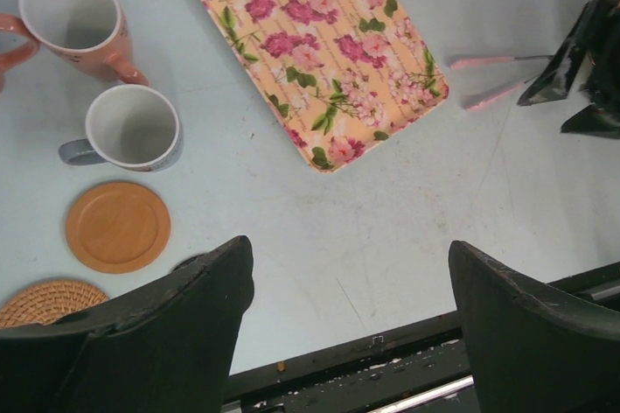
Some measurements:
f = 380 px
end effector to the floral tray at 330,50 axial: 34.5 cm
TCP-closest the wooden coaster at 117,228 or the small pink-orange mug at 11,58: the wooden coaster
sideways alignment to the floral tray at 330,50: left by 2.3 cm
